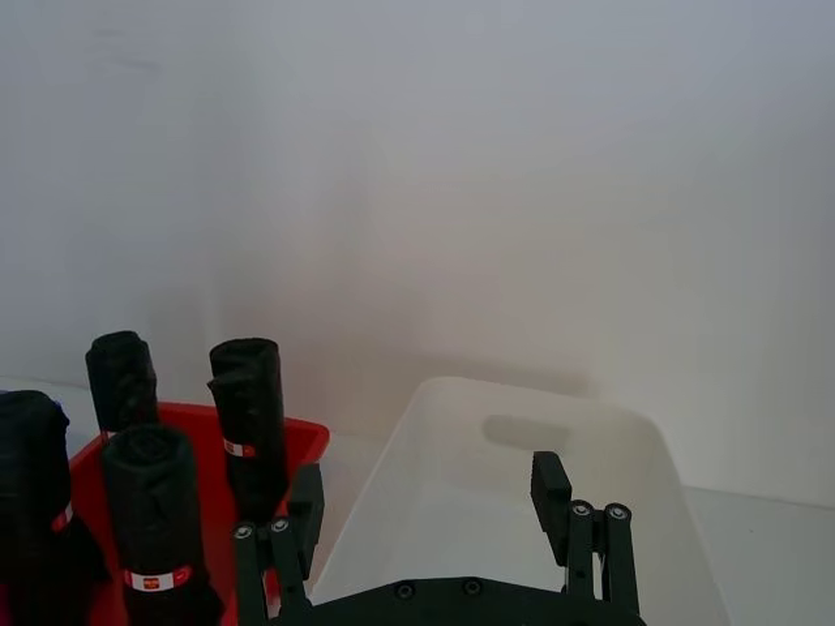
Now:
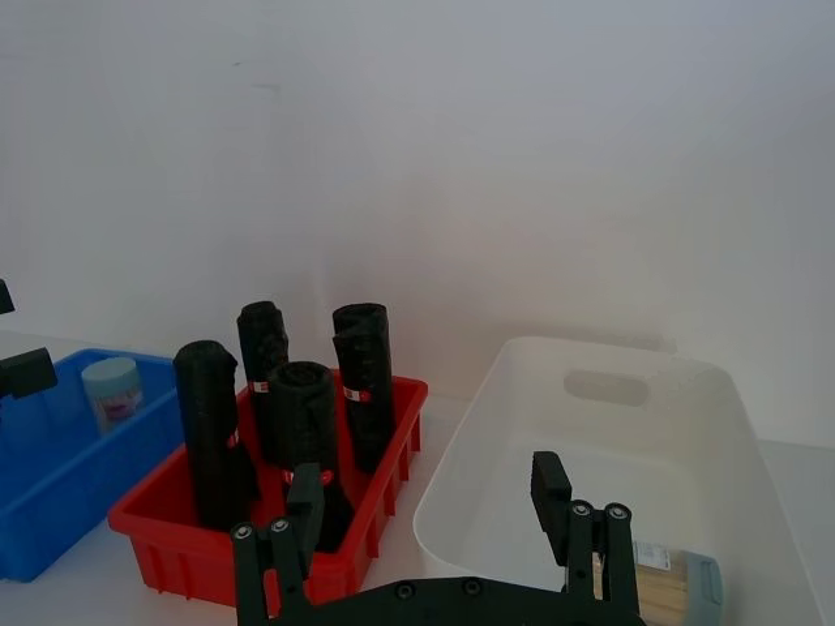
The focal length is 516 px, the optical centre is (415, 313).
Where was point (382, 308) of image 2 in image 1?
[273, 345]
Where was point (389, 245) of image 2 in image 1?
[291, 264]
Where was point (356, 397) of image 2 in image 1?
[239, 451]
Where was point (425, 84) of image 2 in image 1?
[337, 81]
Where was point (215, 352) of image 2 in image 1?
[34, 411]
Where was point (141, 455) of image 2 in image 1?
out of view
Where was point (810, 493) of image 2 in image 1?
[730, 546]
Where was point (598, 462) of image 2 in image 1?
[517, 517]
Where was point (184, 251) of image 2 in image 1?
[41, 256]
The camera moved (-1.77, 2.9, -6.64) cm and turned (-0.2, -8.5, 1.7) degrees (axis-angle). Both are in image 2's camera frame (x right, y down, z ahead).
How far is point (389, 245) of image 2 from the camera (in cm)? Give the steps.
In image 1: (291, 264)
Lens distortion: small
With the camera's turn undone = (291, 264) rotated by (0.2, 8.5, -1.7) degrees = (368, 266)
Shift in x = 368 - 389 = -21 px
Pixels from centre = 368 - 415 = -47 px
Depth = (focal length * move right - pixels from centre * move ahead) / shift = (516 * (-1.77) - (-47) * (-6.64)) / (-21) = (-913.32 - 312.08) / (-21) = -1225.4 / (-21) = 58.4 cm
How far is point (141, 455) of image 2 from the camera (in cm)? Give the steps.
In image 1: out of view, so can't triangulate
Depth by eye ≈ 47.1 cm
